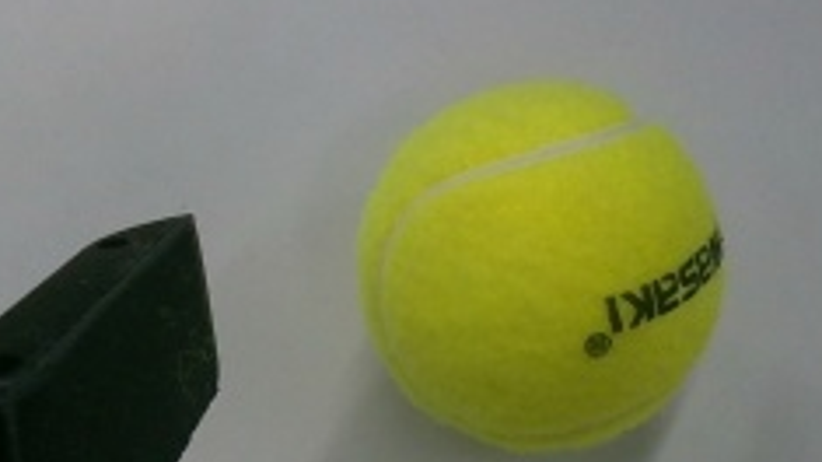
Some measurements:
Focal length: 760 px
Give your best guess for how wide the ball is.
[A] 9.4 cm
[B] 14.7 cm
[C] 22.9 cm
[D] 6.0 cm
D
